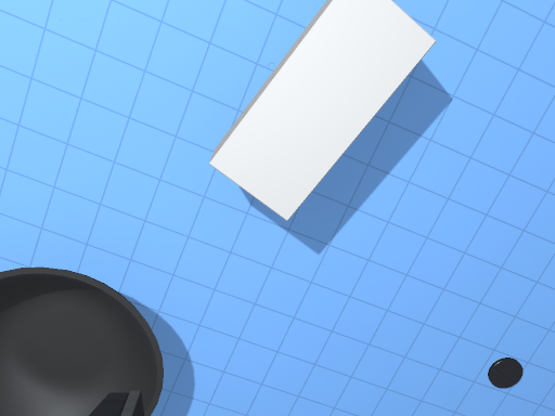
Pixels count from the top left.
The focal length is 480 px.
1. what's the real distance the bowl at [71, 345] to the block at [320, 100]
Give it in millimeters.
177 mm
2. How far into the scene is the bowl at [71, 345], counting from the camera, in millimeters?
247 mm
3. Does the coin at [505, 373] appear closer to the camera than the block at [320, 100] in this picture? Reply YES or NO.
NO
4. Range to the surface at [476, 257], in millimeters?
248 mm
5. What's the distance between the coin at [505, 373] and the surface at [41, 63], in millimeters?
282 mm
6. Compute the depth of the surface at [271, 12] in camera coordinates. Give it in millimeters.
208 mm
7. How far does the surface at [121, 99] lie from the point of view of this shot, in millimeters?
216 mm
